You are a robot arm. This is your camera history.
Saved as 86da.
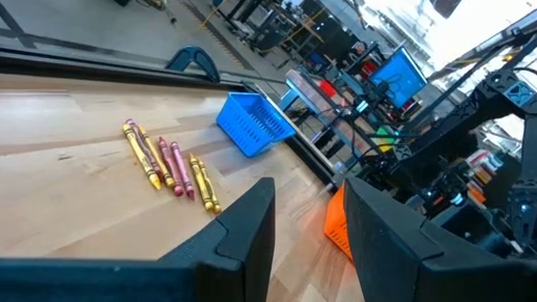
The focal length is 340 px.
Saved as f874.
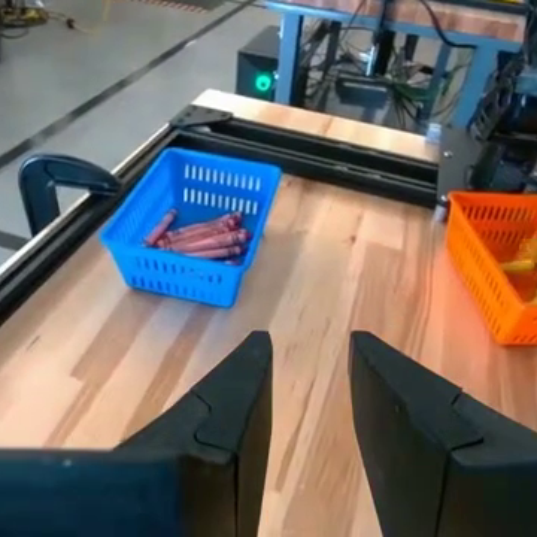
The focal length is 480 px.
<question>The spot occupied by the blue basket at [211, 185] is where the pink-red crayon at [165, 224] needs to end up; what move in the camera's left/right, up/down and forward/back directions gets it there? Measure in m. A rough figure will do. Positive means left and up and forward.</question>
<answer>-0.04, +0.04, +0.03</answer>
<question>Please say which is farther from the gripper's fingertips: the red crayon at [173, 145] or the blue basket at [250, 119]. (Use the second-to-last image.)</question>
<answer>blue basket</answer>
